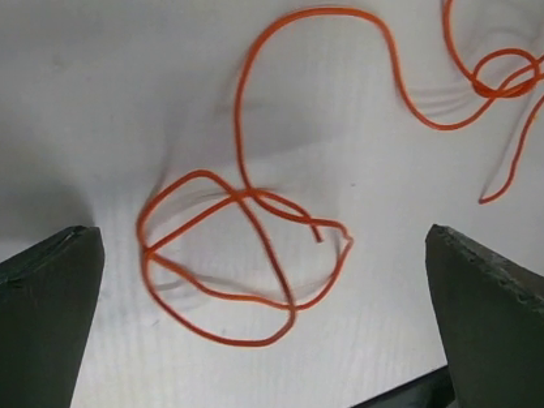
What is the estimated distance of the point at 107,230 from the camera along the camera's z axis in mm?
156

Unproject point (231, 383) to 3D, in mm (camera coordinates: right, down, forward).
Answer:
(-16, 67, 212)

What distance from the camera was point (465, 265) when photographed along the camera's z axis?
12.1 centimetres

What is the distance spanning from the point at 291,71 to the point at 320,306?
3.77 inches

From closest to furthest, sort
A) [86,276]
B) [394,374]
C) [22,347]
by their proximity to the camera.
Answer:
[22,347] → [86,276] → [394,374]

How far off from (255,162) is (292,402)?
0.383 feet

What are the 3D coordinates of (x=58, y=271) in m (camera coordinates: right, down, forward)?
(-0.046, 0.014, 0.118)

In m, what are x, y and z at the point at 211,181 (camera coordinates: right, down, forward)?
(-0.018, -0.007, 0.165)

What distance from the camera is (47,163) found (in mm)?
139

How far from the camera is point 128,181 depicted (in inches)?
5.99

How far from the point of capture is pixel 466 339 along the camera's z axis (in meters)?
0.121

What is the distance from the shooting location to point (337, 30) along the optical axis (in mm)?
159

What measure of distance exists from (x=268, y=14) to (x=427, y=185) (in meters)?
0.096

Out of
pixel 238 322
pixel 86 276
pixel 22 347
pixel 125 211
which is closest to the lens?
pixel 22 347

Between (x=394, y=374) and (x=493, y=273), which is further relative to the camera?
(x=394, y=374)

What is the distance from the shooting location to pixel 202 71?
14.6 centimetres

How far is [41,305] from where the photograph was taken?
11.0 cm

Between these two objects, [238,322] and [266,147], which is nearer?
[266,147]

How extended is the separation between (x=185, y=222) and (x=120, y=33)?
0.059 meters

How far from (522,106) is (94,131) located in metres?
0.160

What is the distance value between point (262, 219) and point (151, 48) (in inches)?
2.64

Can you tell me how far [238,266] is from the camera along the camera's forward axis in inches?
7.31

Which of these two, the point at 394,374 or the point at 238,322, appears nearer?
the point at 238,322
